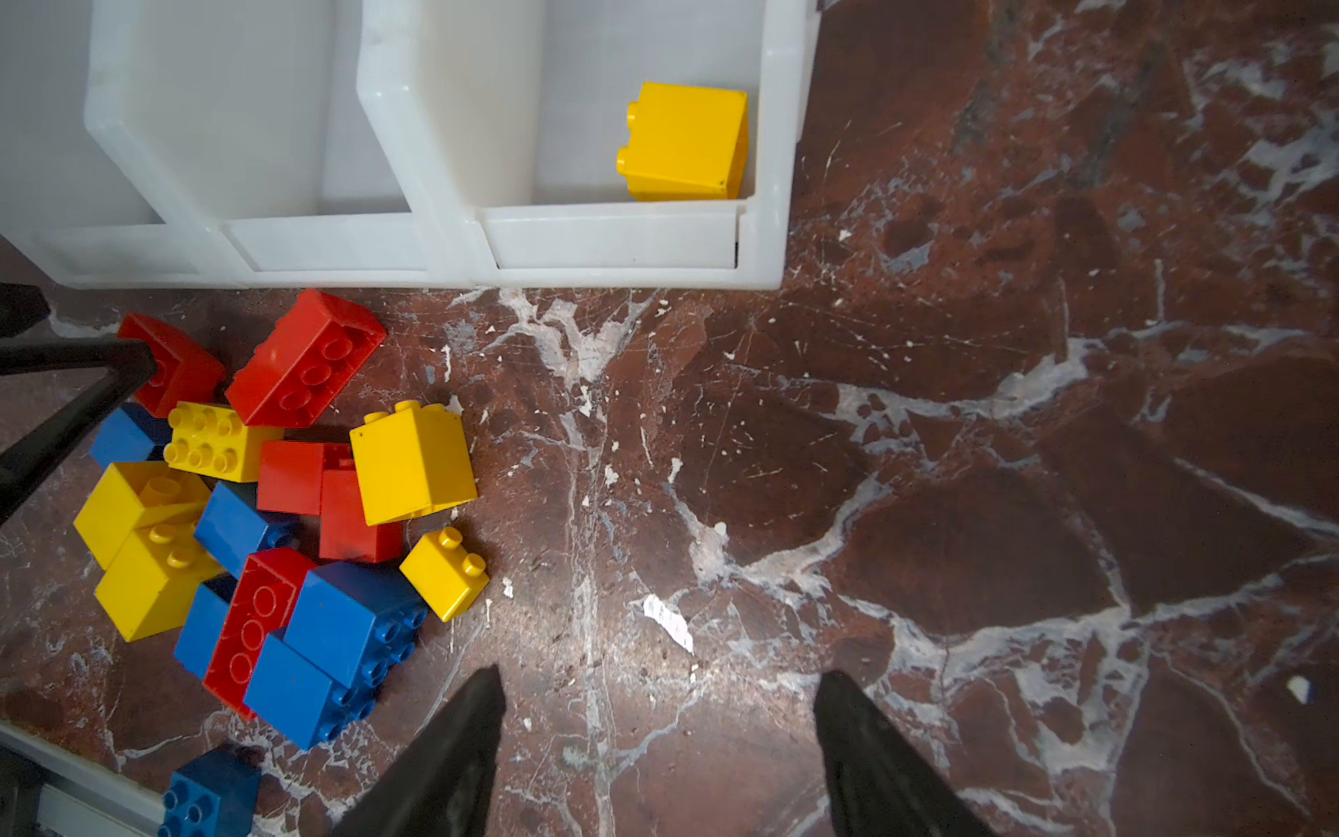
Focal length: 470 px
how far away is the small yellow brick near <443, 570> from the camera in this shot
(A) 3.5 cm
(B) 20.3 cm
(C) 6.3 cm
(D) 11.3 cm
B
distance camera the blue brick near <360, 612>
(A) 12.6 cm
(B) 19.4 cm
B
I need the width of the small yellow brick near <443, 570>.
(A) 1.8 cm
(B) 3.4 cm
B
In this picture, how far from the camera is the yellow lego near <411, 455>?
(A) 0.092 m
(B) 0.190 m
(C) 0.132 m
B
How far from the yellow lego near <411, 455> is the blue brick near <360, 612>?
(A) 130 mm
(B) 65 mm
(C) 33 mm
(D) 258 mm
B
